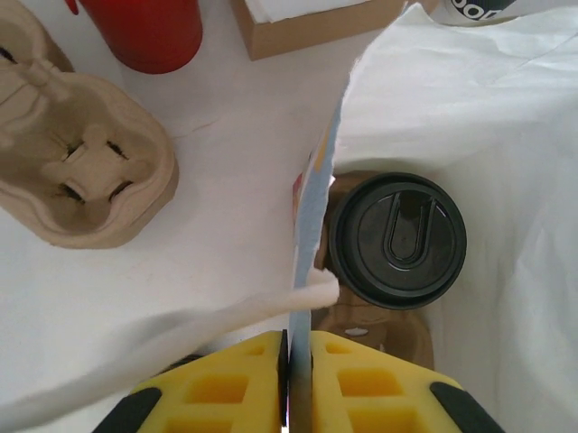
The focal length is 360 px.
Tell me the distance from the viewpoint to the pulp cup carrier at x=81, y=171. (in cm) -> 26.6 centimetres.
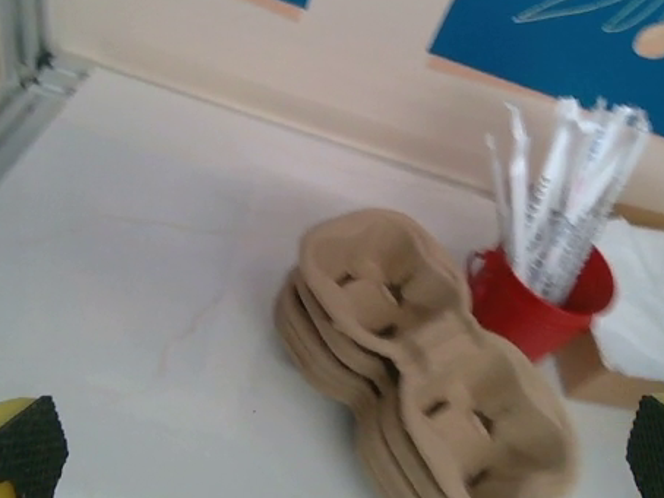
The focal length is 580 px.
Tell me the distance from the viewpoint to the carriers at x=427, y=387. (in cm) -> 36.1 centimetres.
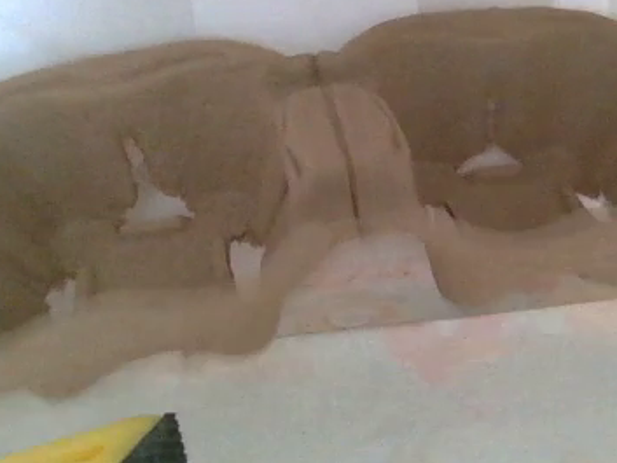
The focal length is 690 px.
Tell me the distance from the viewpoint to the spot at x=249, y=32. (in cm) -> 25.5 centimetres.
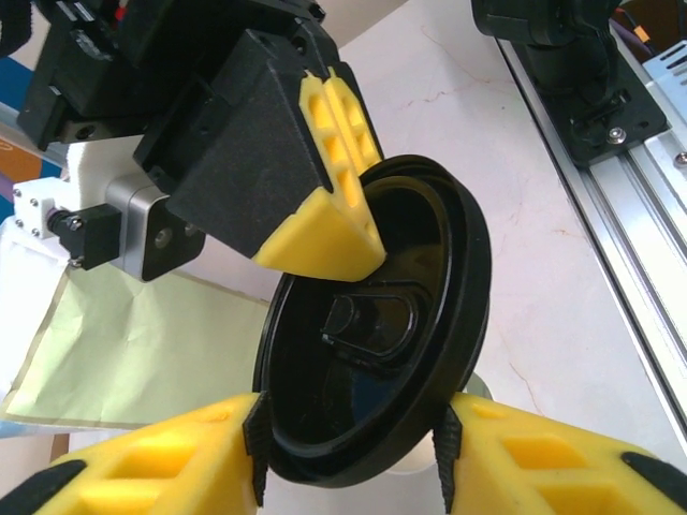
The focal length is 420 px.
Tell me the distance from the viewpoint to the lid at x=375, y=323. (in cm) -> 13.1 centimetres.
